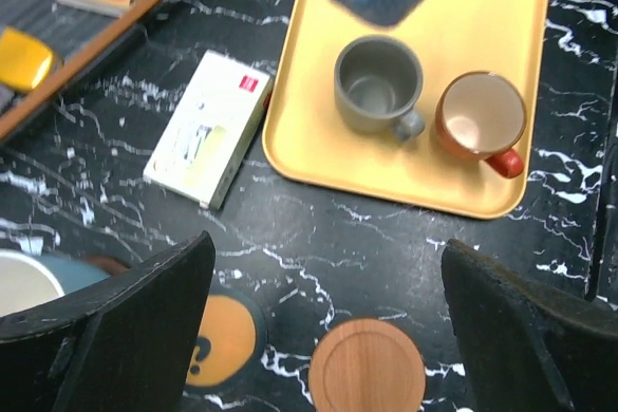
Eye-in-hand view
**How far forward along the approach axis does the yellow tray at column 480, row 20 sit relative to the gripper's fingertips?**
28.4 cm

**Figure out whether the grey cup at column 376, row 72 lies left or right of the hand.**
Right

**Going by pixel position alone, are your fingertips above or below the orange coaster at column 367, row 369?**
Above

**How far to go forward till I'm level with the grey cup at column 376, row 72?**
22.0 cm

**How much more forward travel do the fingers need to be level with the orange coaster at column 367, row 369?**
2.2 cm

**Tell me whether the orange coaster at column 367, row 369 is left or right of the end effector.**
Right

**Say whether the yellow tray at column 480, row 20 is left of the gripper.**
No

